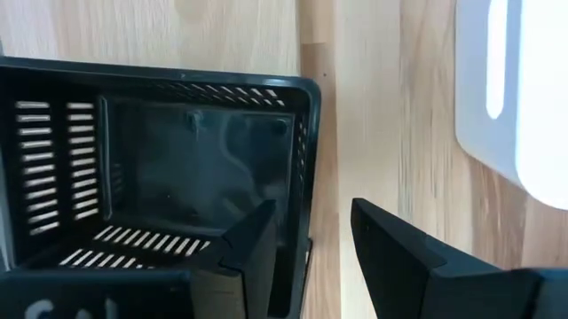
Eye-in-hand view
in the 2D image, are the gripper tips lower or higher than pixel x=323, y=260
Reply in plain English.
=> The gripper tips are higher in the 2D image.
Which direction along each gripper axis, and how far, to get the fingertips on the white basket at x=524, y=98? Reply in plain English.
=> About 3.6 inches to the right, 1.6 inches up and 1.0 inches forward.
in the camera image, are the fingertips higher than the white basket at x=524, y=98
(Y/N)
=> N.
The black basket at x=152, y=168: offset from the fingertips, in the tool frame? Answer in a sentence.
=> The fingertips will meet the black basket at x=152, y=168 after a gripper-frame move of 4.3 inches to the left, 0.8 inches down and 3.9 inches forward.
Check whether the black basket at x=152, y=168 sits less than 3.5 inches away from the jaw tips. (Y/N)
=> N
